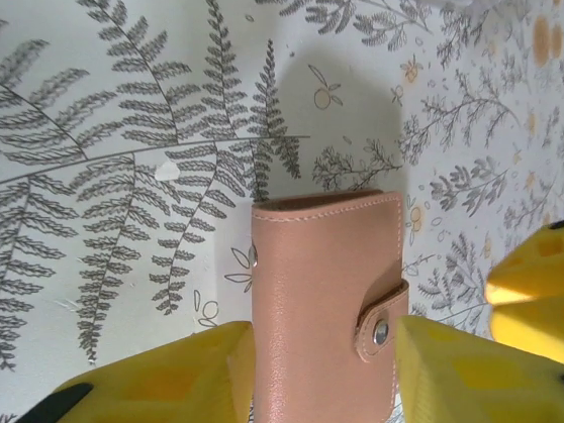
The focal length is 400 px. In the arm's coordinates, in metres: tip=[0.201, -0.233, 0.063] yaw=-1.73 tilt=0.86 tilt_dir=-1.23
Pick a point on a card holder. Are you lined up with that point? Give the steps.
Card holder: at (320, 304)
Spot straight below the gripper: (216, 291)
Gap right in the picture ≈ 0.026 m
Gap up in the picture ≈ -0.006 m
Picture right, in the arm's axes = (cos(yaw), sin(yaw)) = (cos(-1.73), sin(-1.73)) = (-0.159, -0.987)
Picture up, in the arm's axes = (-sin(yaw), cos(yaw)) = (0.987, -0.159)
Move = gap right · picture right + gap up · picture up = 0.026 · (-0.159, -0.987) + (-0.006) · (0.987, -0.159) = (-0.010, -0.025) m
Target = tip + move = (0.201, -0.233) + (-0.010, -0.025) = (0.191, -0.258) m
Length of the move = √((-0.010)² + (-0.025)²) = 0.027 m
Lined up (within 0.02 m)? 0.027 ≥ 0.02, so no
